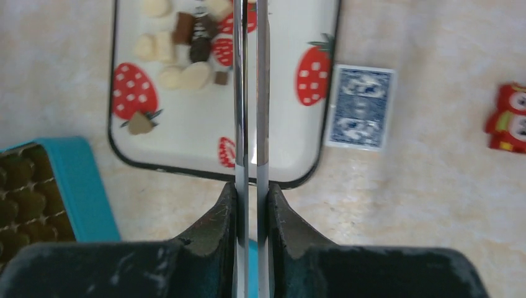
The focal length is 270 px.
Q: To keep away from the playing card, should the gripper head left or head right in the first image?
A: left
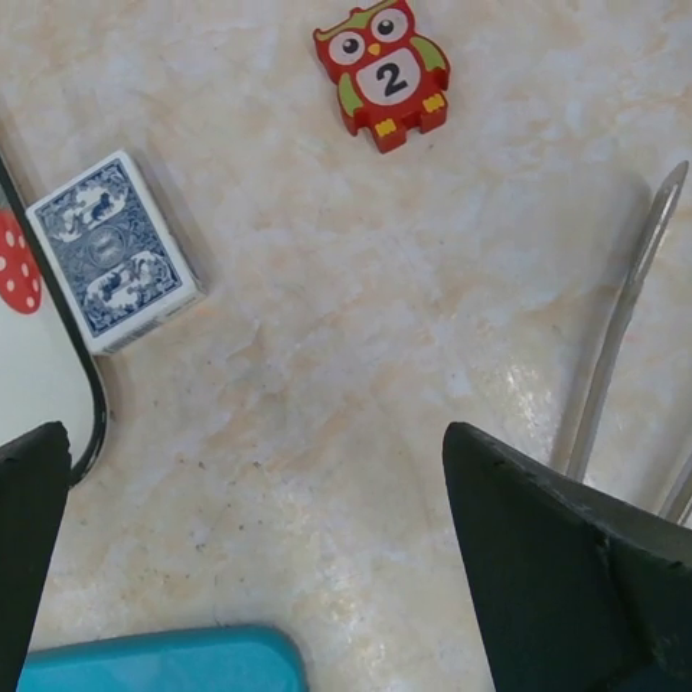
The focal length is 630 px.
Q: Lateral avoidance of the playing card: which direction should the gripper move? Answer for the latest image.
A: right
